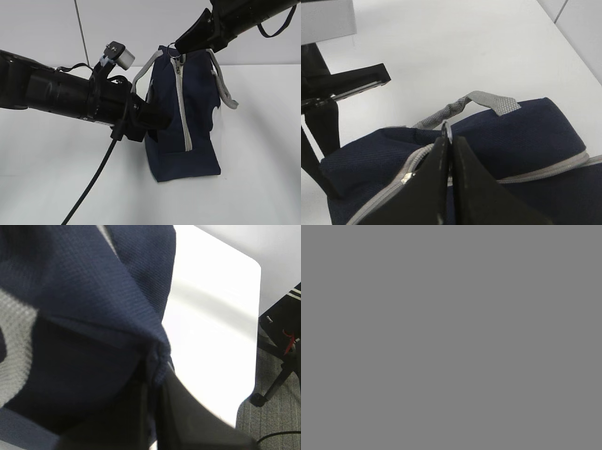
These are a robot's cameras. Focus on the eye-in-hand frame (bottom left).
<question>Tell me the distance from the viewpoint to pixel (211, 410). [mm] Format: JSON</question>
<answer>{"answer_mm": 301}</answer>
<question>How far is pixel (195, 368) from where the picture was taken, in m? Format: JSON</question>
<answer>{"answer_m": 0.335}</answer>
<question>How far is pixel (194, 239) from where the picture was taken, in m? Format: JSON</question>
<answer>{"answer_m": 0.587}</answer>
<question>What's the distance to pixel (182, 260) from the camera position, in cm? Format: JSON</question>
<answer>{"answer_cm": 51.2}</answer>
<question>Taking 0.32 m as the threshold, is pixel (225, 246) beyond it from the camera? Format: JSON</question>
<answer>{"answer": true}</answer>
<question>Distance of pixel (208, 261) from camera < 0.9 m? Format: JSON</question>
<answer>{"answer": true}</answer>
